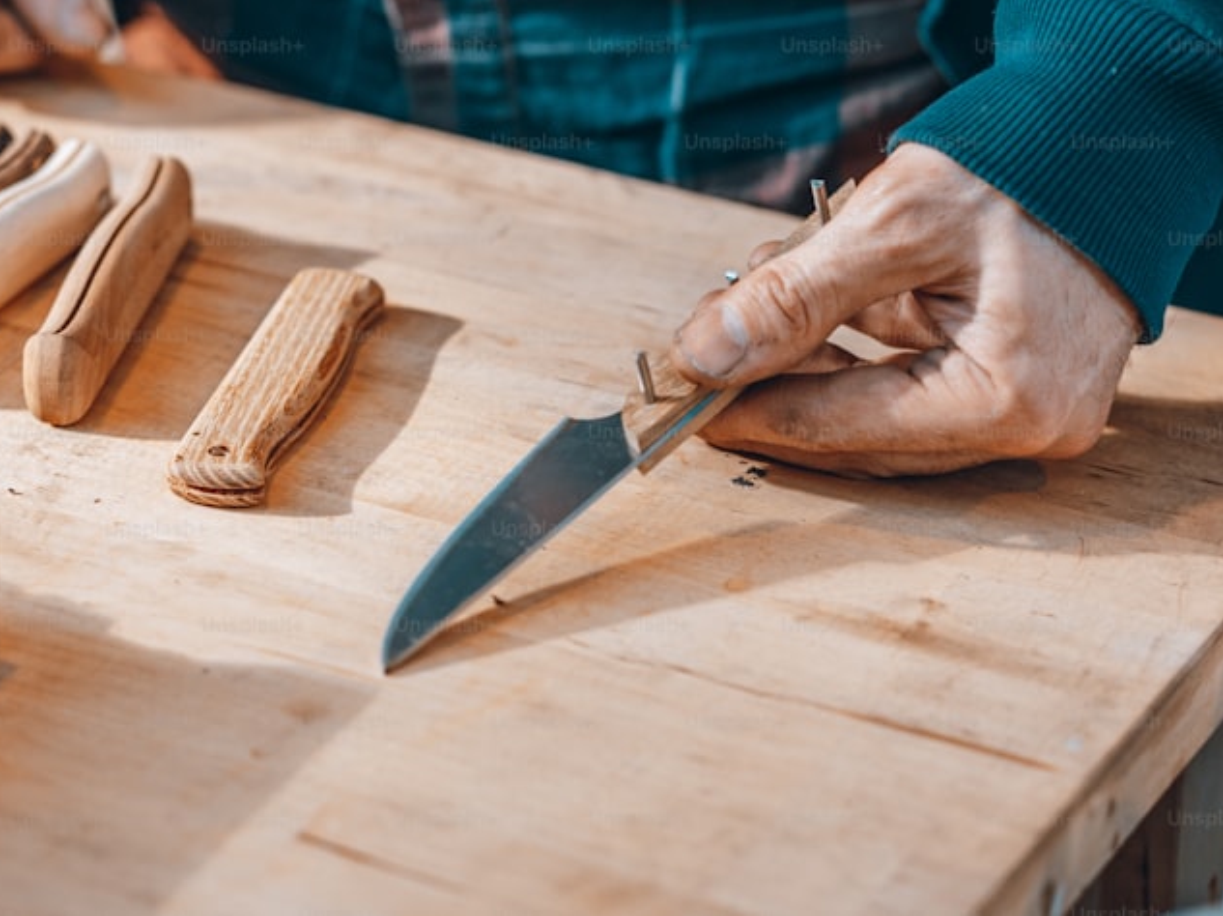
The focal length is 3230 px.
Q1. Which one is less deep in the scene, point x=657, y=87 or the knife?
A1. knife

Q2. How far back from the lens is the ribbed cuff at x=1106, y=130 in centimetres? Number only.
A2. 94.8

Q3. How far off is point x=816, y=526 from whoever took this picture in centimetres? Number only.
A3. 93.8

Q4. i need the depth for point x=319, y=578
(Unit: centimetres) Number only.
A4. 90.6

